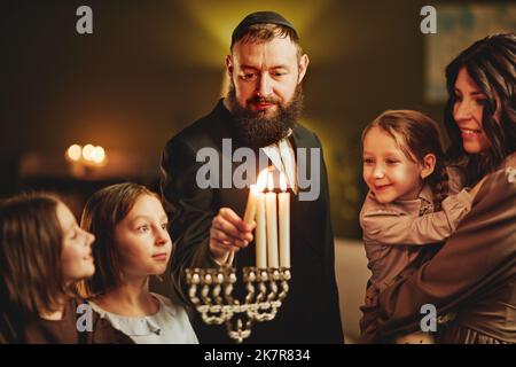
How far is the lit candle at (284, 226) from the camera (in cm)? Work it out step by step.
Opposite edges: (284, 173), (284, 268)
Real span ≈ 24.2 cm
Span in pixels = 268 − 173 = 95 px
Focal length ≈ 770 px
Depth = focal length × real span ÷ span in pixels = 770 × 24.2 ÷ 95 = 196.1 cm
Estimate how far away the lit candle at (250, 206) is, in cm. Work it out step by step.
Opposite edges: (254, 184), (248, 224)
Real span ≈ 10.2 cm
Span in pixels = √((254 − 248)² + (224 − 184)²) = 40 px
Depth = focal length × real span ÷ span in pixels = 770 × 10.2 ÷ 40 = 196.3 cm
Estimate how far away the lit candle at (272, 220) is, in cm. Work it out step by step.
Opposite edges: (270, 172), (272, 268)
Real span ≈ 24.3 cm
Span in pixels = √((272 − 270)² + (268 − 172)²) = 96 px
Depth = focal length × real span ÷ span in pixels = 770 × 24.3 ÷ 96 = 194.9 cm
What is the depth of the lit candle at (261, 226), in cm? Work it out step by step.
Opposite edges: (259, 193), (261, 269)
Real span ≈ 19.3 cm
Span in pixels = √((261 − 259)² + (269 − 193)²) = 76 px
Depth = focal length × real span ÷ span in pixels = 770 × 19.3 ÷ 76 = 195.5 cm
